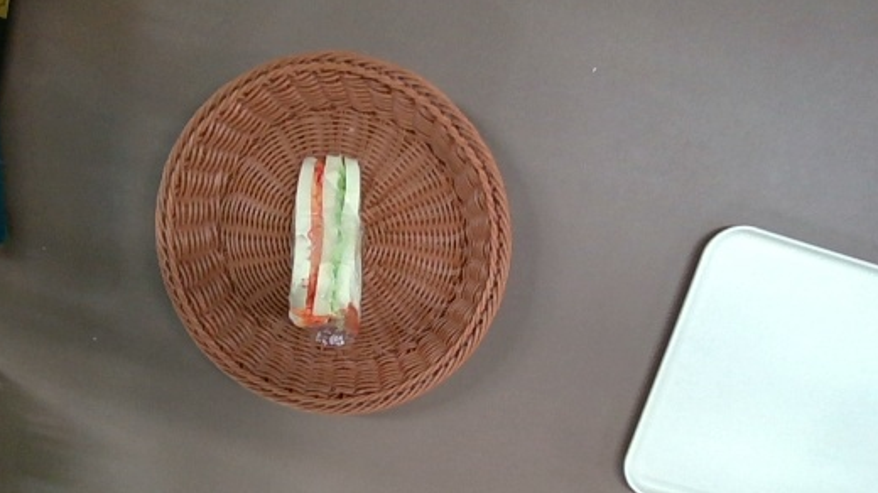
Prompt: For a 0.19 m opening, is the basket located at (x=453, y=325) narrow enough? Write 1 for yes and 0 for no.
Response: 0

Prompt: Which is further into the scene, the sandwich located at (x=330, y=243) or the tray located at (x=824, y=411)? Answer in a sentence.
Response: Checking the sandwich located at (x=330, y=243) against the tray located at (x=824, y=411), the farther from the camera turns out to be the tray.

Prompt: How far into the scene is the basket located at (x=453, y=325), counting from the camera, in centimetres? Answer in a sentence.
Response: Relative to the camera, the basket located at (x=453, y=325) sits at a depth of 56.9 cm.

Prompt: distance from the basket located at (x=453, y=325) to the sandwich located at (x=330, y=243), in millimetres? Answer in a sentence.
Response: The Euclidean distance from the basket located at (x=453, y=325) to the sandwich located at (x=330, y=243) measures 132 mm.

